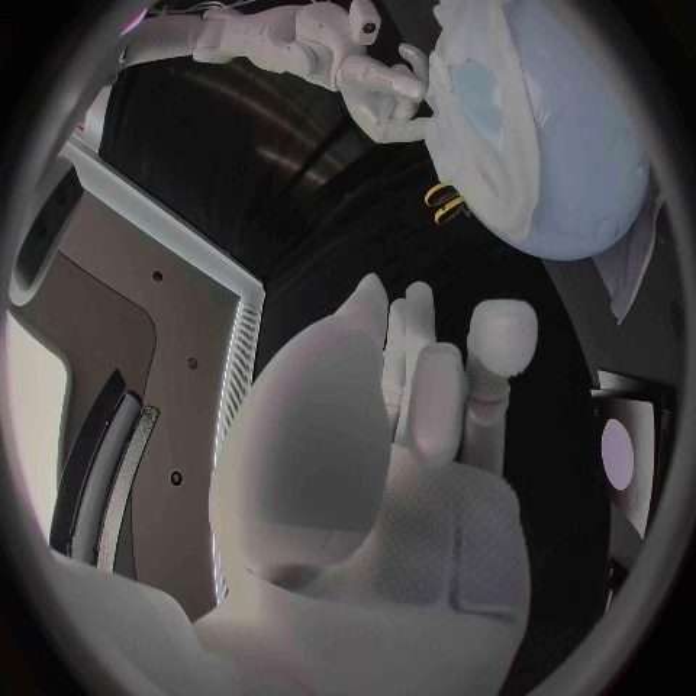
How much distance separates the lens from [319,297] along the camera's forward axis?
1.046 meters

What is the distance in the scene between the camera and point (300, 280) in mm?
1231

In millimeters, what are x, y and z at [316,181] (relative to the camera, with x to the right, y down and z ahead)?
(-208, -846, 1061)

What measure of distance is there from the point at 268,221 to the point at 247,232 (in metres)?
0.219

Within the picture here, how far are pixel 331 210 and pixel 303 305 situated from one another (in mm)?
522

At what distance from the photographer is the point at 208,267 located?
1.263 m

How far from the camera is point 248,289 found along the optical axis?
1577 millimetres

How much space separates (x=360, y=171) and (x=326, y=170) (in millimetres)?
208

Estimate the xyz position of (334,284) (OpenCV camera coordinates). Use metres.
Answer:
(-0.080, -0.266, 0.984)

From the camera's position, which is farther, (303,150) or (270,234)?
(270,234)

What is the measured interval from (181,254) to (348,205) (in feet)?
4.064

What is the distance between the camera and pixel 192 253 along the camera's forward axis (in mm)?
1153

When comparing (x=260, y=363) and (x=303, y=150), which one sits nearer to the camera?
(x=303, y=150)

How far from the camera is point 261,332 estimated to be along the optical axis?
1523 mm

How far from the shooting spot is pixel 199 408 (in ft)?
3.444

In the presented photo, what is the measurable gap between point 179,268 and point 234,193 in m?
0.585

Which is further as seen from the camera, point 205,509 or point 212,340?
point 212,340

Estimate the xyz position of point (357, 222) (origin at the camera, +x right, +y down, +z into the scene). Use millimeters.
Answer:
(39, -536, 954)

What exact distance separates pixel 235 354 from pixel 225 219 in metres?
0.830

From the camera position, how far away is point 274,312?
1.411 meters

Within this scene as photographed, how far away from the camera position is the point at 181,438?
2.980 feet
